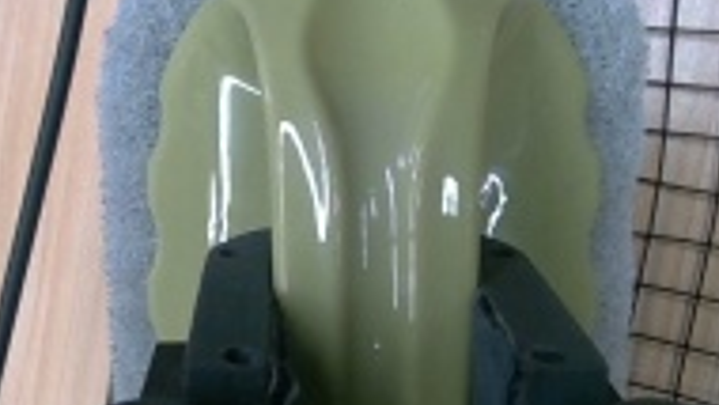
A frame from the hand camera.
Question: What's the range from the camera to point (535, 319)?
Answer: 8.5 cm

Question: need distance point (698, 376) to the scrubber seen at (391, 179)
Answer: 15.4 cm

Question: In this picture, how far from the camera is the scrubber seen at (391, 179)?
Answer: 8.8 cm

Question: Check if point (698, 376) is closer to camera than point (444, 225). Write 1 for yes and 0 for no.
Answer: 0

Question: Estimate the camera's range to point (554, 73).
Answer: 10.2 cm

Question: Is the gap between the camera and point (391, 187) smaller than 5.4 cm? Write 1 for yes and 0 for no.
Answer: 0

